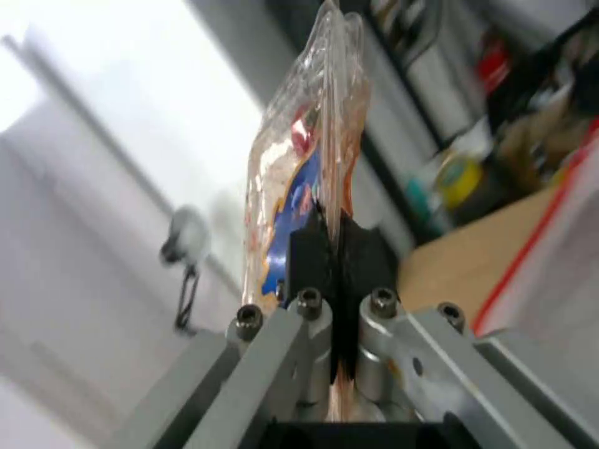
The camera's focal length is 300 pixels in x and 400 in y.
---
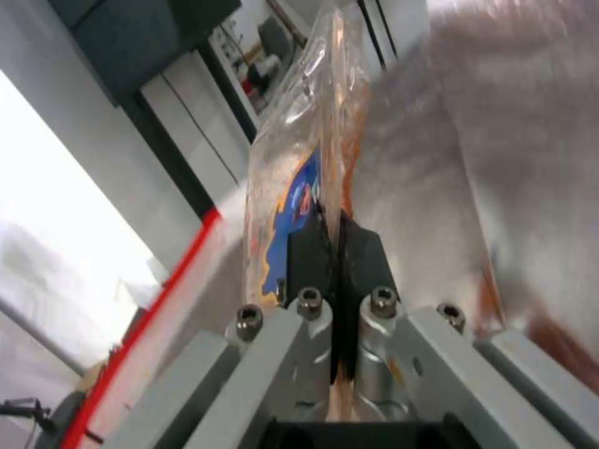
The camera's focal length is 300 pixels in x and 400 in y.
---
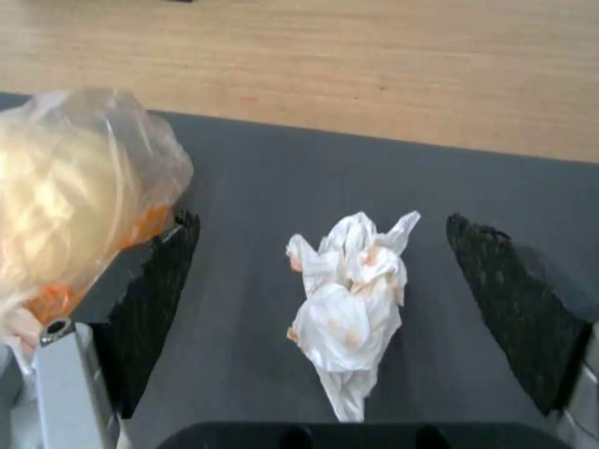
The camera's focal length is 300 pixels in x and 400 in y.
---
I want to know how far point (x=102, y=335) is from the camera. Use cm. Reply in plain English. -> Approximately 7.2 cm.
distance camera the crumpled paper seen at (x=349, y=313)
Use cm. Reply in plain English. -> 11.9 cm, roughly.
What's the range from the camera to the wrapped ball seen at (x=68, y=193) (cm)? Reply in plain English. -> Somewhere near 11.6 cm.
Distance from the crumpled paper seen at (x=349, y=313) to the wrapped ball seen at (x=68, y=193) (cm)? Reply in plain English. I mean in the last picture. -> approx 11.4 cm
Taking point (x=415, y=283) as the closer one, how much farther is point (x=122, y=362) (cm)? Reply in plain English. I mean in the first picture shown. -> It's 42.6 cm deeper.
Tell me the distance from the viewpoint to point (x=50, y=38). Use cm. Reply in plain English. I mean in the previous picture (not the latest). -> 69.6 cm.
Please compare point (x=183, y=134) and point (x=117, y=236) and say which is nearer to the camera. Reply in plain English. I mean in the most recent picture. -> Should be point (x=117, y=236).
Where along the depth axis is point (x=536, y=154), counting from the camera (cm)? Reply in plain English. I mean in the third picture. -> 20.4 cm, roughly.
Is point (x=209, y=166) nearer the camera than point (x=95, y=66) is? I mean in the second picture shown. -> no
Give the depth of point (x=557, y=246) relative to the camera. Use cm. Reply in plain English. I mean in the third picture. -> It's 16.7 cm away.
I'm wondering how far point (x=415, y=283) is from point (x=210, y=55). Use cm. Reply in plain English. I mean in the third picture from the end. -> Approximately 60.1 cm.
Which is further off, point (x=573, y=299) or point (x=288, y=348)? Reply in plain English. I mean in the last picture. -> The more distant is point (x=288, y=348).
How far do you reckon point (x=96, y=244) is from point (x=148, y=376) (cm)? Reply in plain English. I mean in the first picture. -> Somewhere around 42.2 cm.
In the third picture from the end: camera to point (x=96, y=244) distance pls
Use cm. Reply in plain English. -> It's roughly 112.1 cm from the lens.
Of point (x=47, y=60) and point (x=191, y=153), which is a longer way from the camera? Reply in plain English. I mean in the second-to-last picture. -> Point (x=191, y=153) is further.
